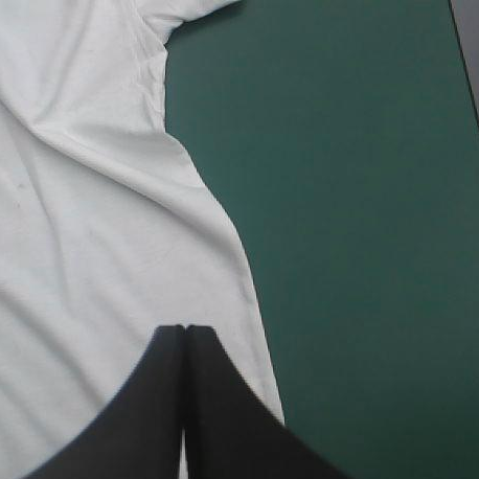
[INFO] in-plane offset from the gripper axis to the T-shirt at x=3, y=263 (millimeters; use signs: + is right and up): -123, -77
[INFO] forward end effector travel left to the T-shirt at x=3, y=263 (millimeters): 223
